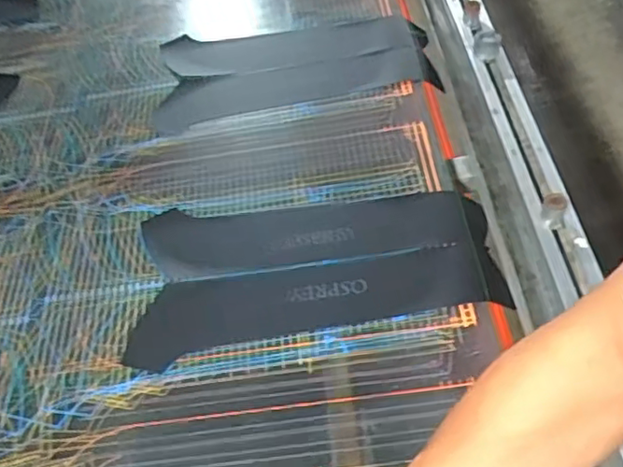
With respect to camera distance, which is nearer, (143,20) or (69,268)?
(69,268)

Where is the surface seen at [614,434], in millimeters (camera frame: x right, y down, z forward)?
(196, 130, 400)

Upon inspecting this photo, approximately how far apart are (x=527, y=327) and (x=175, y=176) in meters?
0.53

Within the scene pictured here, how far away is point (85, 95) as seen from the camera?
3.556 ft

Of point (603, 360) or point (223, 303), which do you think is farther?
point (223, 303)

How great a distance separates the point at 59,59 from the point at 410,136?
2.372 feet

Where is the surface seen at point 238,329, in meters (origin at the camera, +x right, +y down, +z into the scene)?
(-0.086, 0.113, 0.731)

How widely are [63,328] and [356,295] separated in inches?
14.55

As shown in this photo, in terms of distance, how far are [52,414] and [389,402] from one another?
38.1 cm

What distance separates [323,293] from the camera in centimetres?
74.4

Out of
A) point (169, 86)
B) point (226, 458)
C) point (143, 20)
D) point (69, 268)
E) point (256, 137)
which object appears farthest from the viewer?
point (143, 20)

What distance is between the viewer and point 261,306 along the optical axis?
0.75 m

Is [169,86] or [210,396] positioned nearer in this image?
[210,396]

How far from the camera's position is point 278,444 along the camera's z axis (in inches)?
25.31

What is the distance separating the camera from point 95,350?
74.3 centimetres

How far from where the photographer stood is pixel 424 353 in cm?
67.9

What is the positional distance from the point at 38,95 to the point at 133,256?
1.513ft

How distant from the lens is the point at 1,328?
2.606 feet

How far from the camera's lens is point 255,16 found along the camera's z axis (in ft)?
3.96

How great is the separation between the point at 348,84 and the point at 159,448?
0.63m

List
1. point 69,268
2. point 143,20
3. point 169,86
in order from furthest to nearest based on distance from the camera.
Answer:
1. point 143,20
2. point 169,86
3. point 69,268

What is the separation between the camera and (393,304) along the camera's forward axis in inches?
28.79

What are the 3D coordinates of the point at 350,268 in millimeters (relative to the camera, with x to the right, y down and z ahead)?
(48, 43, 761)
